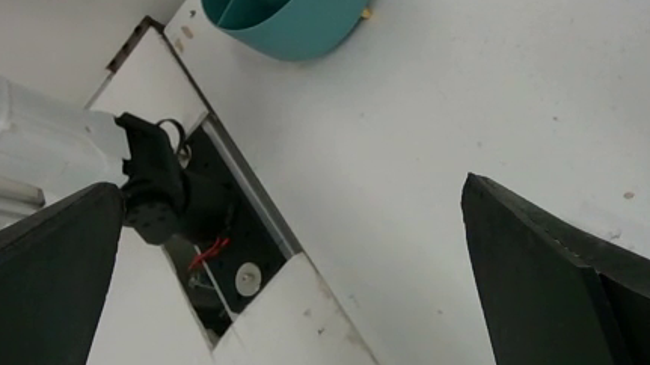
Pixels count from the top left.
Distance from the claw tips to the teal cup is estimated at 352mm.
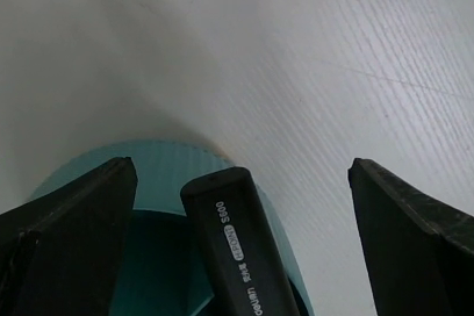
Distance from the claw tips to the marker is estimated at 46mm.
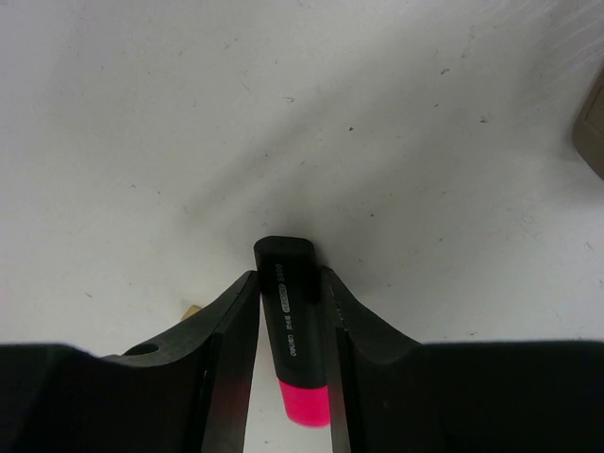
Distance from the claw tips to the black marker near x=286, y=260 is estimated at 12mm.
